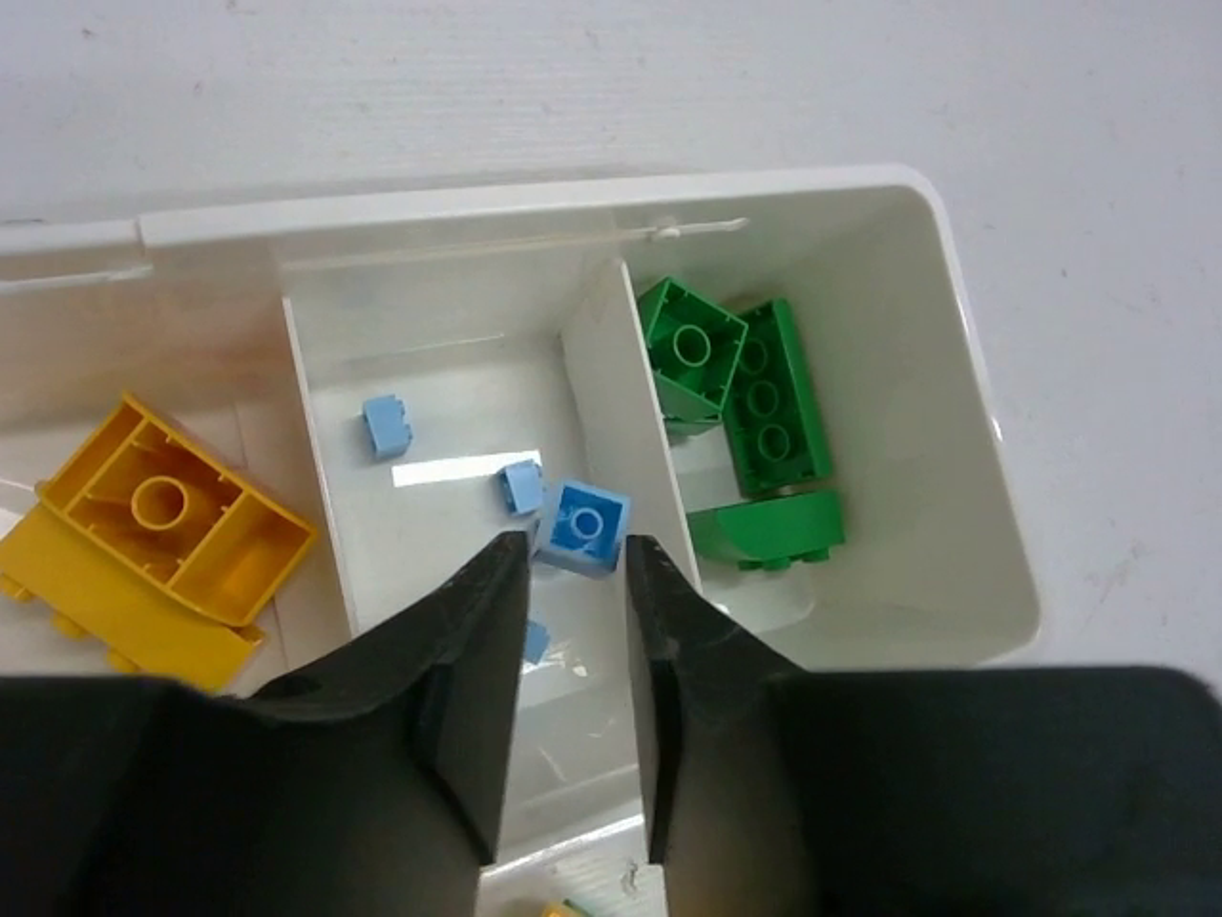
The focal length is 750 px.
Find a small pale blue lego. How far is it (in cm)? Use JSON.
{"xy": [384, 411], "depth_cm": 22.4}
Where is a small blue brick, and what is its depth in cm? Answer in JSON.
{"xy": [541, 644], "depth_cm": 23.3}
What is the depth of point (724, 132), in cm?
30.2
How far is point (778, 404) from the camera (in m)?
0.261
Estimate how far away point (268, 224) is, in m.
0.151
